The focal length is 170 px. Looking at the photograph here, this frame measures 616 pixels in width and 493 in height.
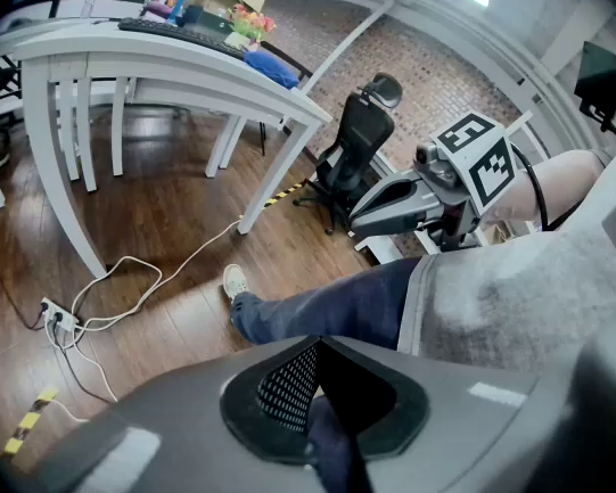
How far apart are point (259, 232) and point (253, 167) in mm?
688

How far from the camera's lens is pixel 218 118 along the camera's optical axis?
4.939 feet

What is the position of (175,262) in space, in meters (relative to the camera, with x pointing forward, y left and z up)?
(0.651, 0.575, -0.063)

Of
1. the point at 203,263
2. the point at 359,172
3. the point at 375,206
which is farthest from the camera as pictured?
the point at 359,172

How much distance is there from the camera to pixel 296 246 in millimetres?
1185

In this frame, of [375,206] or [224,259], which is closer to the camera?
[375,206]

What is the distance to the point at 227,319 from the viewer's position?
662mm

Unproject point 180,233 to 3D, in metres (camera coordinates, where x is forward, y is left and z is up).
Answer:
(0.730, 0.612, 0.066)

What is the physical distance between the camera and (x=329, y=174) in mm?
1245

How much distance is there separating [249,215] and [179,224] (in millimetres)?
359

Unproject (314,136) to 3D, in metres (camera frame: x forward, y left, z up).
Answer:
(2.219, -0.083, 1.562)

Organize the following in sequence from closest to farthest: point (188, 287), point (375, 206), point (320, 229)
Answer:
point (375, 206), point (188, 287), point (320, 229)

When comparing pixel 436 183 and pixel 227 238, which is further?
pixel 227 238

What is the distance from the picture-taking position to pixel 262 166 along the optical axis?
1.46 meters

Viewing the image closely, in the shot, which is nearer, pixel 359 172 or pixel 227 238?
pixel 227 238

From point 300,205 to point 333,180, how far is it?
374 mm

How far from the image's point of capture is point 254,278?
0.86m

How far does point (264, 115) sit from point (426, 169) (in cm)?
52.8

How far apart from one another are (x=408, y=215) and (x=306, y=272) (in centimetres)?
98.4

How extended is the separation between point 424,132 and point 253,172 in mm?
1827

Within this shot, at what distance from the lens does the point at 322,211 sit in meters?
1.67

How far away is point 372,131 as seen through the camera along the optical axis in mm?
915

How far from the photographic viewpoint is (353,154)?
1130mm
